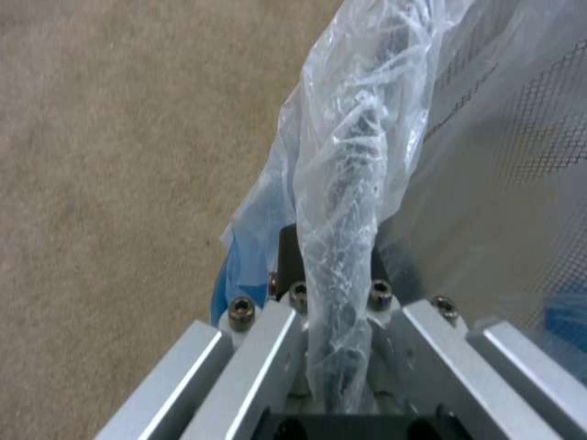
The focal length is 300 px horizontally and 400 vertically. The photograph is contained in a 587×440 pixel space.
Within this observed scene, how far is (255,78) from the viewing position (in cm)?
53.1

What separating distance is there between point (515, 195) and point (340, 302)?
17.3 cm

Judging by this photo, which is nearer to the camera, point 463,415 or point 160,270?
point 463,415

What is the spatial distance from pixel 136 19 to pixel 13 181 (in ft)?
0.904

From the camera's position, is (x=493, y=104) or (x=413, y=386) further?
(x=493, y=104)

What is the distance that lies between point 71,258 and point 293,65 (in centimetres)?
43.0

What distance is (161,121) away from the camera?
0.454m

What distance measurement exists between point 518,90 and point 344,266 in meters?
0.158

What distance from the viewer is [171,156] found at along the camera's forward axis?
440mm

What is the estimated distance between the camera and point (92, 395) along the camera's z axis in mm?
328

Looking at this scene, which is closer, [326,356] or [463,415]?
[463,415]

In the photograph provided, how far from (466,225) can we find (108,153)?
17.46 inches

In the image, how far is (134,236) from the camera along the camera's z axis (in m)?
0.391

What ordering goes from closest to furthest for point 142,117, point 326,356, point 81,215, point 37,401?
1. point 326,356
2. point 37,401
3. point 81,215
4. point 142,117

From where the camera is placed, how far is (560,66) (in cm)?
16.2

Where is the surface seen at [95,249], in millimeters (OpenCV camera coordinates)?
(-254, 26, 374)

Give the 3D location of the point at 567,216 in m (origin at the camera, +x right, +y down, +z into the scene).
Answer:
(0.166, -0.003, 0.180)

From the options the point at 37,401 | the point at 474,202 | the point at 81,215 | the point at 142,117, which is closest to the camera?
the point at 474,202

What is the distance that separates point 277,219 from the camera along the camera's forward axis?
16.6 cm

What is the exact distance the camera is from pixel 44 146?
0.398 meters

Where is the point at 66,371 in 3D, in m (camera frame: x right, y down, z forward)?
(-0.255, 0.126, 0.329)

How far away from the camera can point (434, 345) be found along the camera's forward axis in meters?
0.076

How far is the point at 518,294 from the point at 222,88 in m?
0.457
